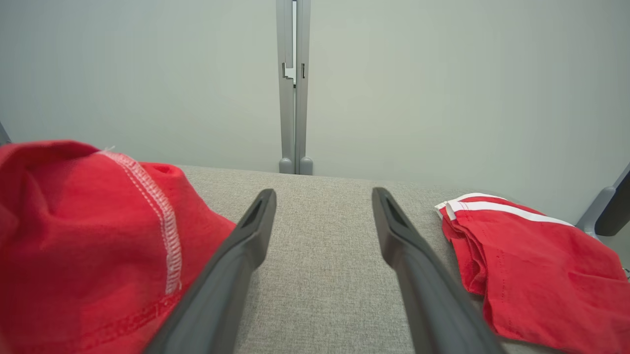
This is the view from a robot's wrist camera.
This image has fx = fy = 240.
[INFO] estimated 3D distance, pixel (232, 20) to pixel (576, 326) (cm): 71
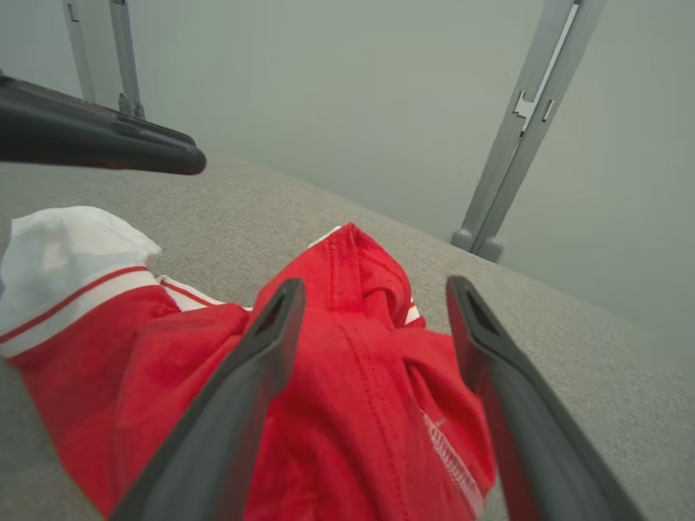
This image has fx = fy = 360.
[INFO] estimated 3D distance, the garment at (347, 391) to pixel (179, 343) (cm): 9
